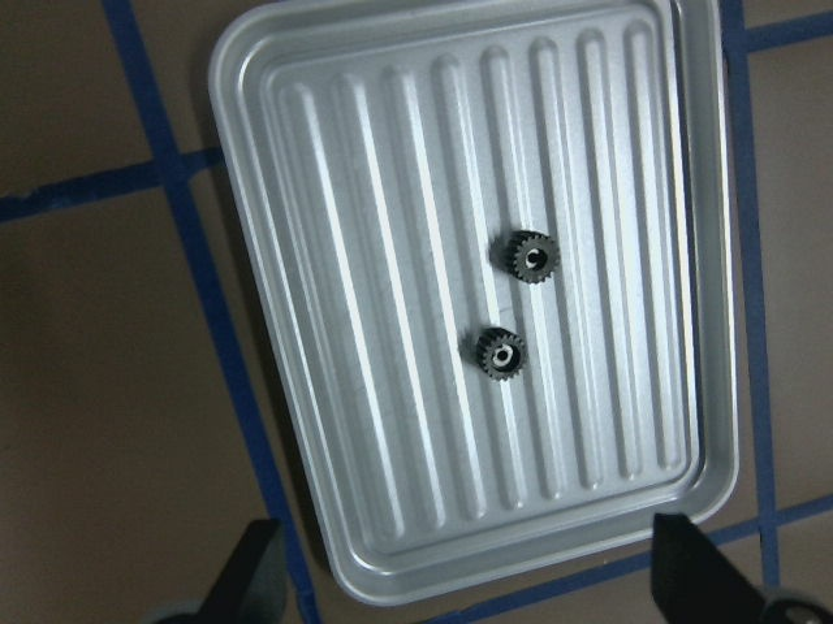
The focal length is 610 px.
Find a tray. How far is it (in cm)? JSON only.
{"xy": [339, 324], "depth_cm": 26.2}
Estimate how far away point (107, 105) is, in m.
0.230
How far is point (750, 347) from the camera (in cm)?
29.5
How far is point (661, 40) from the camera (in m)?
0.253
